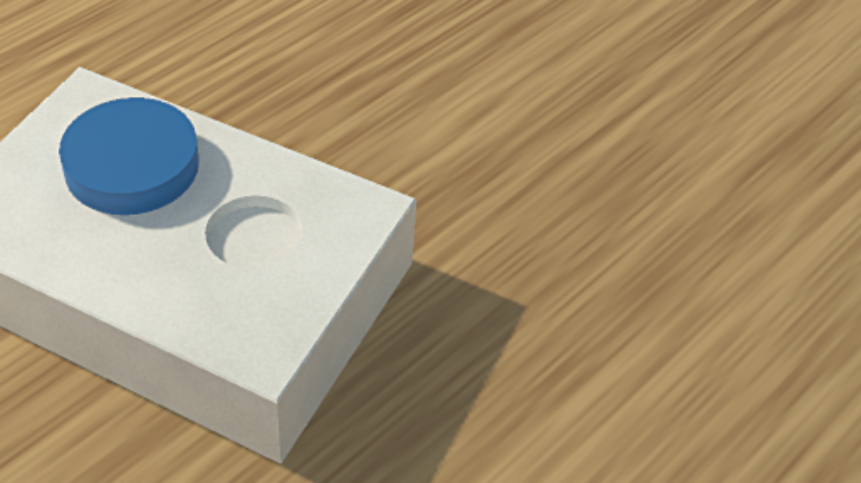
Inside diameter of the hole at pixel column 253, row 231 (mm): 21
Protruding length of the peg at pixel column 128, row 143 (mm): 7
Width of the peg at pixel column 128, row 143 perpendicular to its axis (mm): 31
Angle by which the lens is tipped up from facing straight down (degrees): 41
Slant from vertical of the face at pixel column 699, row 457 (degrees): 90
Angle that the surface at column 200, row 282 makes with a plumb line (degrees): 90
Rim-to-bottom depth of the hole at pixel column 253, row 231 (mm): 4
